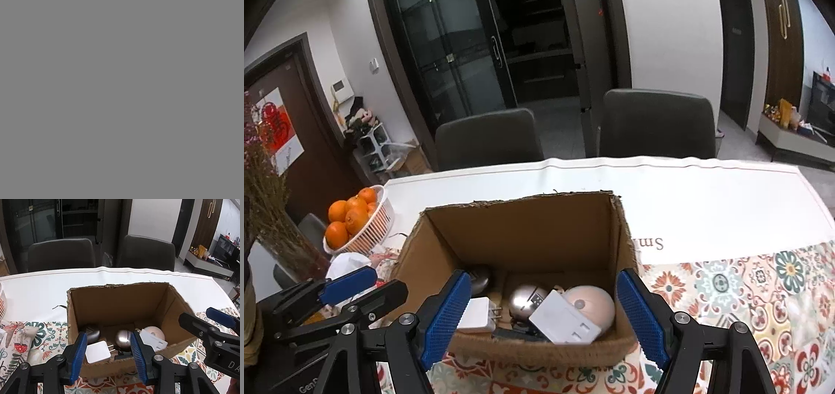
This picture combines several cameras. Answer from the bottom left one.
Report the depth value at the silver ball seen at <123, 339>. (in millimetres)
Roughly 282 mm.
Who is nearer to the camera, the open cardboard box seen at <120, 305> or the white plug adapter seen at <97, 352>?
The white plug adapter sits closer.
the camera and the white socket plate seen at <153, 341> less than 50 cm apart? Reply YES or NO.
YES
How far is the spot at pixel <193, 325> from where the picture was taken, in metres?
0.107 m, roughly.
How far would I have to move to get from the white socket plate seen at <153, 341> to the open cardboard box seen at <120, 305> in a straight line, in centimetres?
About 11.6 cm apart.
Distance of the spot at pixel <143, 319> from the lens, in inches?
14.3 in.
